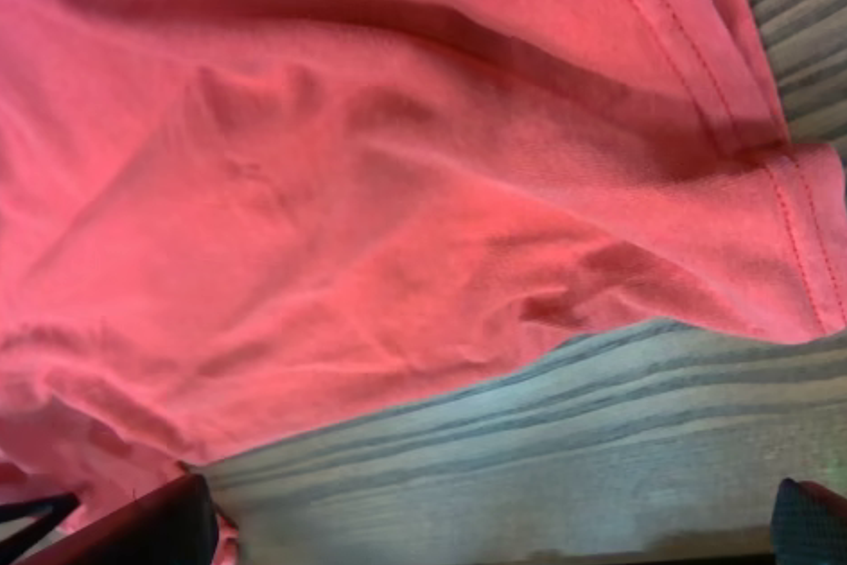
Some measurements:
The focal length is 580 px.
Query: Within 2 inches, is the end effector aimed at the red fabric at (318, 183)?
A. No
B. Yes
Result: A. No
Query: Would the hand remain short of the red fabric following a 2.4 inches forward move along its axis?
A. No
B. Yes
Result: B. Yes
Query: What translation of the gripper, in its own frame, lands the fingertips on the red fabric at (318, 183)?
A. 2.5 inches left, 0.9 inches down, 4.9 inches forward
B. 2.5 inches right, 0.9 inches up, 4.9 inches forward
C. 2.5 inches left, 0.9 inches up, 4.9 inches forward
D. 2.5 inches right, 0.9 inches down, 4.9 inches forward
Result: C. 2.5 inches left, 0.9 inches up, 4.9 inches forward
